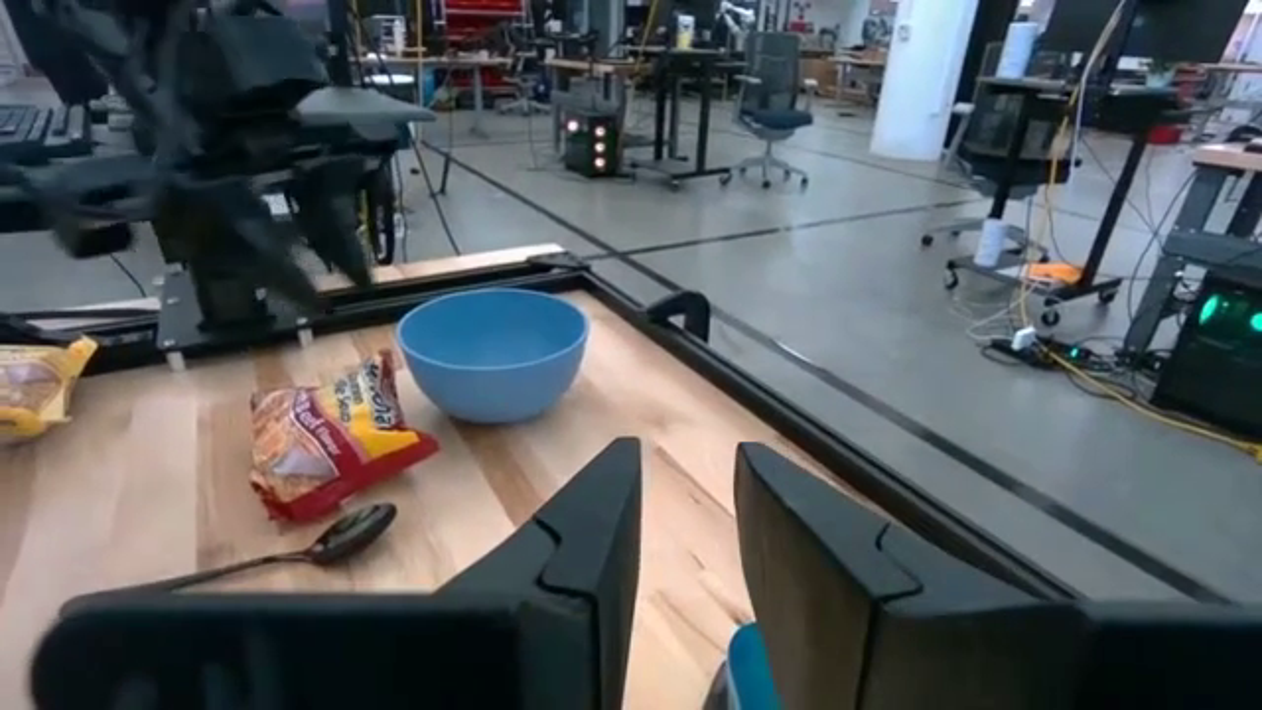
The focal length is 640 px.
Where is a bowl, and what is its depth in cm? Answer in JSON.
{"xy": [493, 342], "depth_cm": 56.9}
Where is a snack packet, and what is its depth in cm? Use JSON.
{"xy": [336, 440], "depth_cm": 40.9}
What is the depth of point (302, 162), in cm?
36.2
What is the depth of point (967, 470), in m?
1.987
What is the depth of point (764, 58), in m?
4.794
